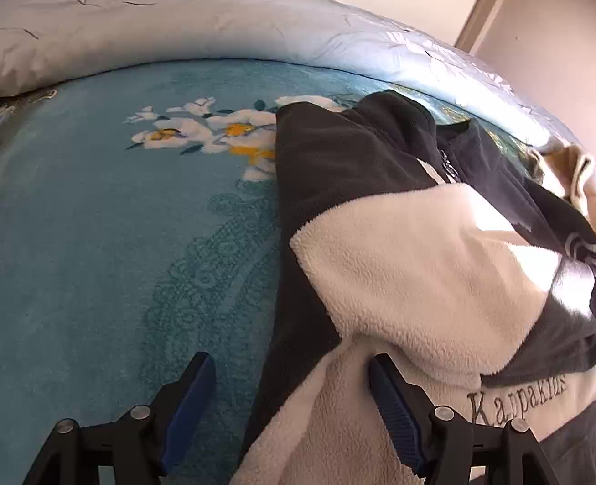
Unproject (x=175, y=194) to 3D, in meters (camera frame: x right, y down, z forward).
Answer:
(-0.079, -0.033, 0.169)

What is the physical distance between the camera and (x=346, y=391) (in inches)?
3.86

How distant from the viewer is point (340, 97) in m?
0.291

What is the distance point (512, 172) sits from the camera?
24.2 cm

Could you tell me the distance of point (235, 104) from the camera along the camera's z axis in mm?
247

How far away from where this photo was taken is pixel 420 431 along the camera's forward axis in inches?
2.38

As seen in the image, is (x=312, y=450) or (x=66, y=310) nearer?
(x=312, y=450)

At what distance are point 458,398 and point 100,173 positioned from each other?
0.899 feet

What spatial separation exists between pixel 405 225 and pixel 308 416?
95 mm

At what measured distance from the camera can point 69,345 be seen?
0.101m

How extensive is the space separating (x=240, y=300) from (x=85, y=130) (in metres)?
0.237

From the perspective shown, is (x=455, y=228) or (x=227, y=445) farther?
(x=455, y=228)

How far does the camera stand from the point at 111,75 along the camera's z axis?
0.272 metres

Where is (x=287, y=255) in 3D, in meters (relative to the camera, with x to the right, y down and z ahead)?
(-0.004, 0.006, 0.120)

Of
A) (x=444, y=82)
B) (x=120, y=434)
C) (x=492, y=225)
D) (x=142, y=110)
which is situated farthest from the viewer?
(x=444, y=82)

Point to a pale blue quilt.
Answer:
[147, 20]

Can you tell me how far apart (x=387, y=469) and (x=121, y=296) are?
15.1 cm

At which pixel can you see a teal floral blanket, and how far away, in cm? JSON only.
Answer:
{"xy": [79, 234], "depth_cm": 13.9}

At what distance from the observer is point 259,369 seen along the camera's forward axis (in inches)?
4.61
